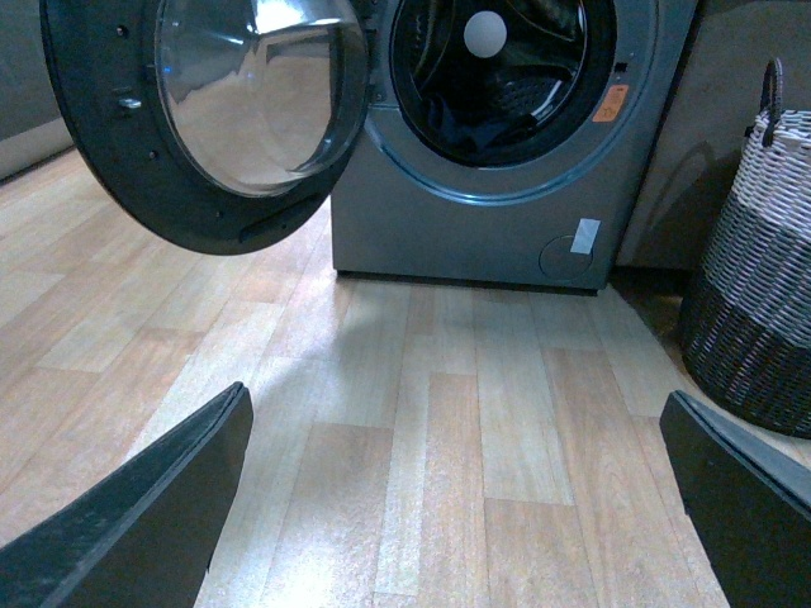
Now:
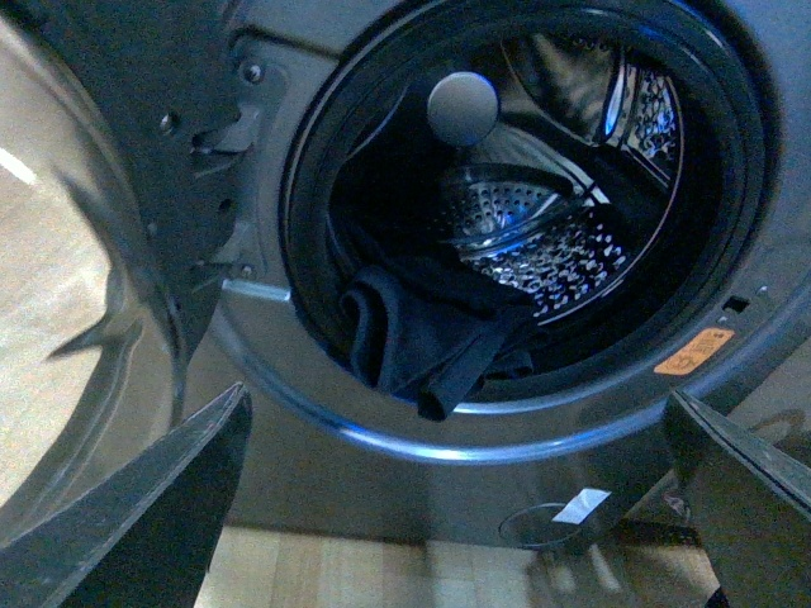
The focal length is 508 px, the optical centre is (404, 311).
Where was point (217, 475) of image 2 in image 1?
on the gripper
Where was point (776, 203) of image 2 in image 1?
out of view
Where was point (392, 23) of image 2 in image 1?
out of view
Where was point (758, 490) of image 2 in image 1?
on the gripper
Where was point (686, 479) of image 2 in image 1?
on the gripper
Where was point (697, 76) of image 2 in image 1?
out of view
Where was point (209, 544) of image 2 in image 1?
on the gripper
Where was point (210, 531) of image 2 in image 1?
on the gripper
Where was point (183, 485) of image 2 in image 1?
on the gripper
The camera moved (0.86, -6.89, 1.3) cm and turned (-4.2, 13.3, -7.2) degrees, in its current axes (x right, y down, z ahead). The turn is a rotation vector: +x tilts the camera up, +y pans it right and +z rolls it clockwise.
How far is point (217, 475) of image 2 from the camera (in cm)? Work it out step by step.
Match in image 1: it moves with the camera, so can't triangulate
Depth by eye ≈ 8.5 cm
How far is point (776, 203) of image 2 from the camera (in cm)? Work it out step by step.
Match in image 1: out of view, so can't triangulate
Depth by eye ≈ 37.2 cm
